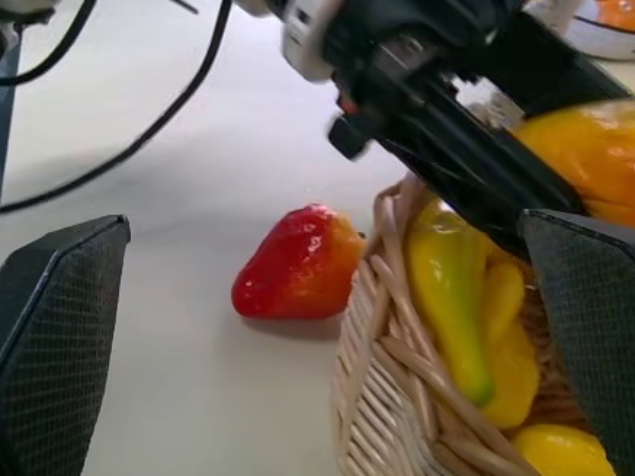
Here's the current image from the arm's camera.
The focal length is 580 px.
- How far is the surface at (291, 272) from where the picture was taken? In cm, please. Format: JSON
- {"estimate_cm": 26.8}
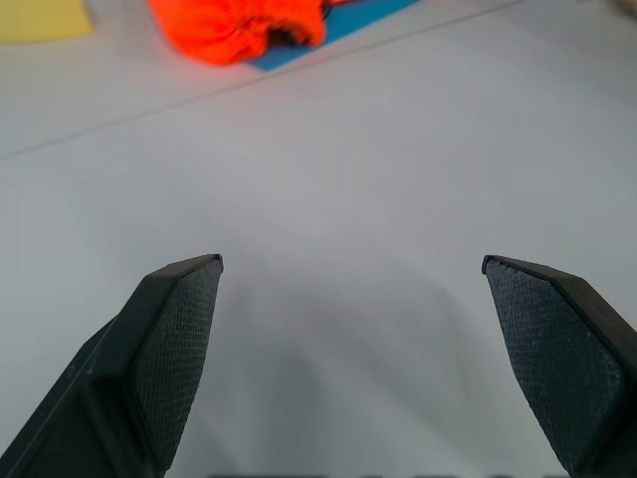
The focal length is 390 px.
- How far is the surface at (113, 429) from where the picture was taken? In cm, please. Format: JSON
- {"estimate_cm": 5.9}
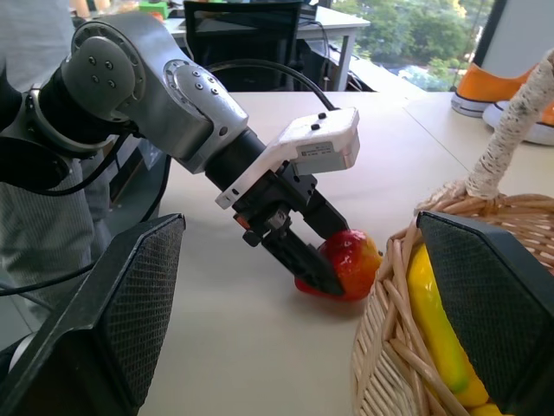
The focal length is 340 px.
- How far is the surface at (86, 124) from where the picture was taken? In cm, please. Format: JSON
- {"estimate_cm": 24.0}
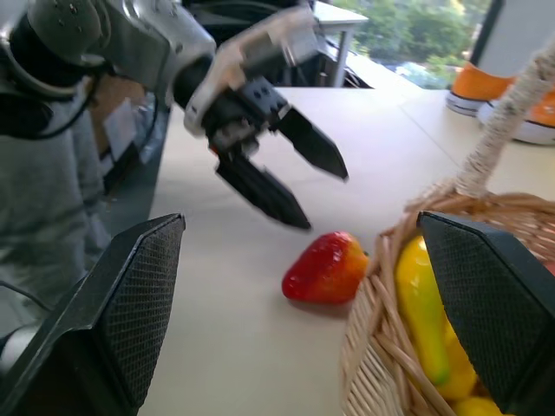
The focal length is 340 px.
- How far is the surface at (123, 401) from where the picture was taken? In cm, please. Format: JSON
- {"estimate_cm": 6.3}
